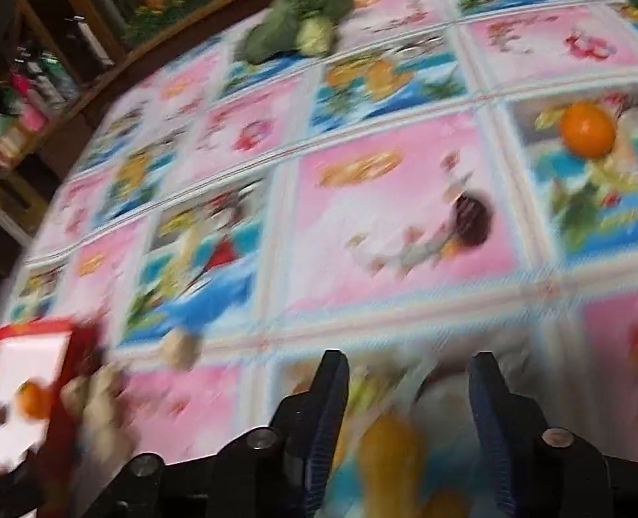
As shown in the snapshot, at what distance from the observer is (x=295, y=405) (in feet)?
0.30

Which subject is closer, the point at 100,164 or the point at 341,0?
the point at 341,0

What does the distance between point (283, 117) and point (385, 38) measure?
0.446ft

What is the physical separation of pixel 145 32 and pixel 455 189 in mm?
1506

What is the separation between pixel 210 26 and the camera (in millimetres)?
1200

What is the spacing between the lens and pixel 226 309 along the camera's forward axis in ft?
0.79

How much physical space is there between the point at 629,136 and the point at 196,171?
345 millimetres

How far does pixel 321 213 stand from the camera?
9.73 inches

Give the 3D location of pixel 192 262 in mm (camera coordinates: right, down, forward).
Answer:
(-91, 3, 281)

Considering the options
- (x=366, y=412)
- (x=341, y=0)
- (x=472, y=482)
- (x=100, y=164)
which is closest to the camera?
(x=472, y=482)

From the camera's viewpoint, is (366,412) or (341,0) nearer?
(366,412)

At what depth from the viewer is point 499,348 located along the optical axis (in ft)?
0.50

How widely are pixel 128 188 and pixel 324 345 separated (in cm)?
34.2

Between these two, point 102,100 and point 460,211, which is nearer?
point 460,211

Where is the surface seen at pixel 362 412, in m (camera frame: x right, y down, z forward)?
(0.017, 0.067, 0.166)

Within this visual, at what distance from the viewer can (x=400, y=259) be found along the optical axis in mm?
201

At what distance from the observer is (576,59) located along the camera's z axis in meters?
0.23

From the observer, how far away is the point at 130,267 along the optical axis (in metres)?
0.32

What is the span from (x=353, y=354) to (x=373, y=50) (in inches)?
11.71

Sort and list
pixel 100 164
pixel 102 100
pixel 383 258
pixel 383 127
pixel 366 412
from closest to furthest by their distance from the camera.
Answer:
1. pixel 366 412
2. pixel 383 258
3. pixel 383 127
4. pixel 100 164
5. pixel 102 100

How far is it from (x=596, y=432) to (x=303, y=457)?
115 millimetres

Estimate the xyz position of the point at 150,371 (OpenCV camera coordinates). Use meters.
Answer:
(-0.114, 0.072, 0.243)

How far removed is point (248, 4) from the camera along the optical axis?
44.54 inches
